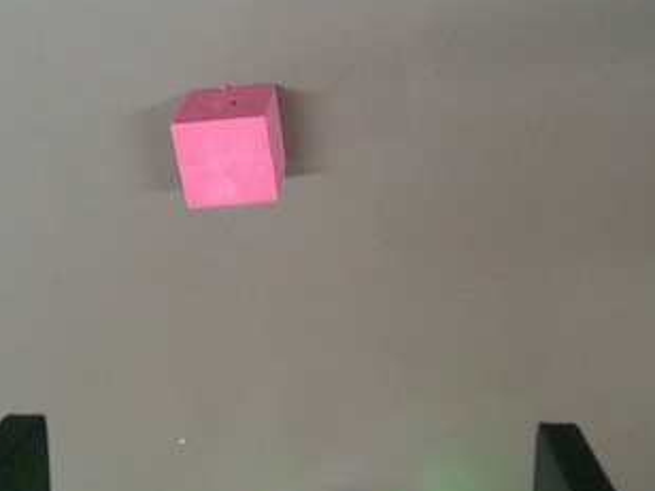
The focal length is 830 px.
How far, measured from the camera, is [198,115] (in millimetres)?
517

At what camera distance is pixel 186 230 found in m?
0.610

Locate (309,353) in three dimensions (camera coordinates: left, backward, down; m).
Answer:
(0.014, -0.662, 0.084)

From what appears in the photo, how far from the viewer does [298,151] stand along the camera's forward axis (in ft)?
1.888

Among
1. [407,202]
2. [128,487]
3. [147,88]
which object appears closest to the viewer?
[147,88]

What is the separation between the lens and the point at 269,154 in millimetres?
513

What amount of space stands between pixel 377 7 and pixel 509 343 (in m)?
0.285

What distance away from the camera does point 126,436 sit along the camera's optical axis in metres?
0.710

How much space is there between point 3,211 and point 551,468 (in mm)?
543

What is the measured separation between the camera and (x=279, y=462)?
2.356 feet

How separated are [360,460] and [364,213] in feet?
0.766

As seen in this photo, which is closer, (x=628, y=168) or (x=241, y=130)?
(x=241, y=130)

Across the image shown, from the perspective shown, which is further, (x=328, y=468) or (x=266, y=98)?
(x=328, y=468)

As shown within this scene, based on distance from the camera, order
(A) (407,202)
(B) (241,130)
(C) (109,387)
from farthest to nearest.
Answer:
(C) (109,387), (A) (407,202), (B) (241,130)

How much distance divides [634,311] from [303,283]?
25.4 cm

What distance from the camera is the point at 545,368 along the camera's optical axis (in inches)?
26.03

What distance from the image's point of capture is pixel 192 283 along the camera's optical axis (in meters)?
0.632

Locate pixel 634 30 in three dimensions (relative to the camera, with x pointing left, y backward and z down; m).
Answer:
(-0.202, -0.523, -0.141)

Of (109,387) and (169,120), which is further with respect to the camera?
(109,387)

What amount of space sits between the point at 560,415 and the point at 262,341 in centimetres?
25.0

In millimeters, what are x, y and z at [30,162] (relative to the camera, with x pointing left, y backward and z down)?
(211, -586, -60)

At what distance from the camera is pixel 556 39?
1.732ft

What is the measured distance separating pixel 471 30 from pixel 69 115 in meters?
0.280
